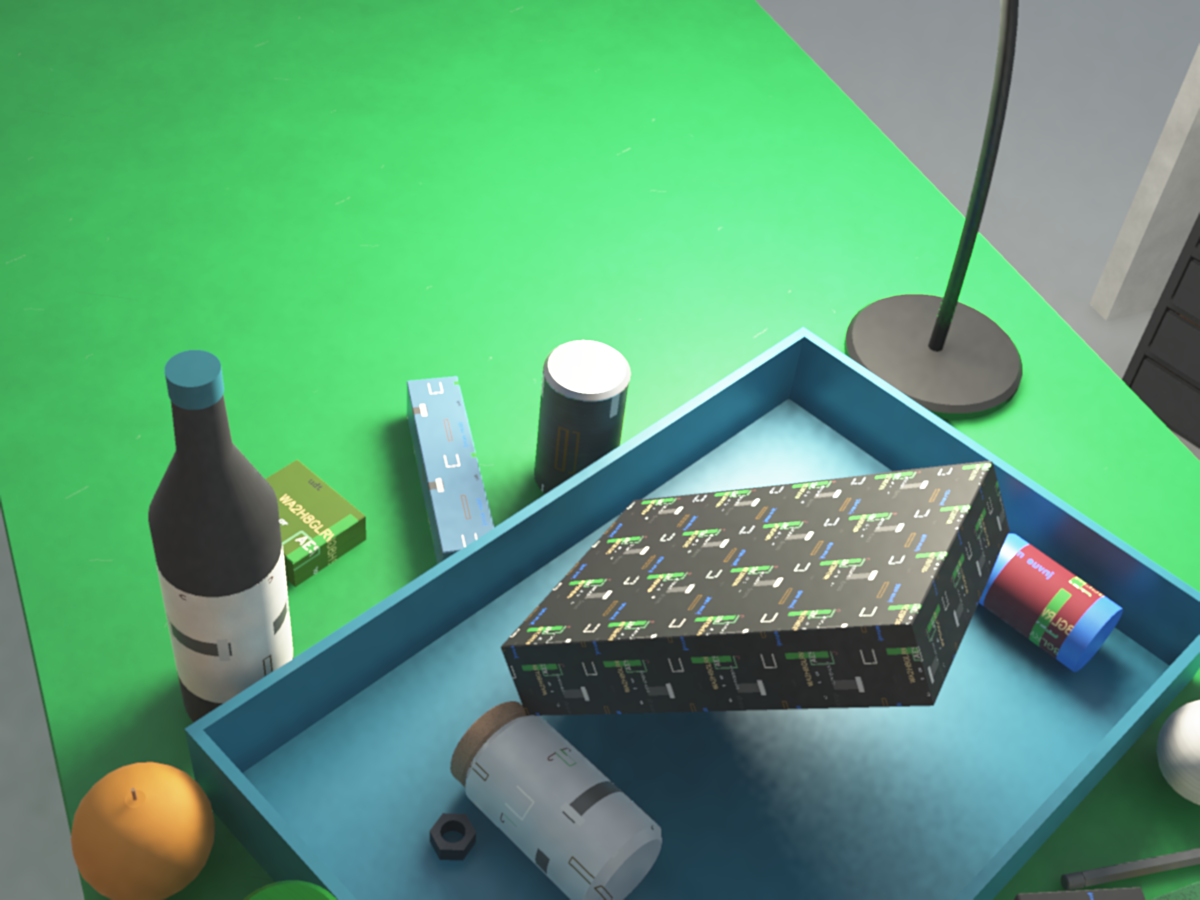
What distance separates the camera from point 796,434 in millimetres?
1235

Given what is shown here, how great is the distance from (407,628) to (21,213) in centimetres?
63.0

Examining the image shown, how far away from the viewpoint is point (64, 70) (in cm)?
152.6

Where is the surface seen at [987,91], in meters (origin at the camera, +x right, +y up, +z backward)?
(0.917, 0.849, -3.465)

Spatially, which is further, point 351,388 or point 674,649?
point 351,388

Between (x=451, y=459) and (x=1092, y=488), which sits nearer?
(x=451, y=459)

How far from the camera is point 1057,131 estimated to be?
11.048ft

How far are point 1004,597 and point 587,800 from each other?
0.373 m

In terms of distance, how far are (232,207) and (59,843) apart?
978 mm

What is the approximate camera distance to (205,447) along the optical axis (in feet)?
2.688

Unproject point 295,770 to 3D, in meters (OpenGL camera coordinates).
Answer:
(-0.201, -0.212, -0.966)

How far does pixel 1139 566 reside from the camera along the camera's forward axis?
1.071m

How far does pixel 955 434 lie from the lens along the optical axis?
114.6cm

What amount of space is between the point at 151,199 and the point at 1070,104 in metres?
2.643

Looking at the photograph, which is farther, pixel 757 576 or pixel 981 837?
pixel 981 837

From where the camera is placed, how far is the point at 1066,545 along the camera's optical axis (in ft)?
3.652

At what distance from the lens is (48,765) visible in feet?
6.532

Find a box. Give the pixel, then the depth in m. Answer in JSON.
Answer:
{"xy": [447, 465], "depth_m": 1.124}

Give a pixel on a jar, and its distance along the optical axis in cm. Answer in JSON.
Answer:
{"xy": [555, 804], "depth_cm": 89.1}
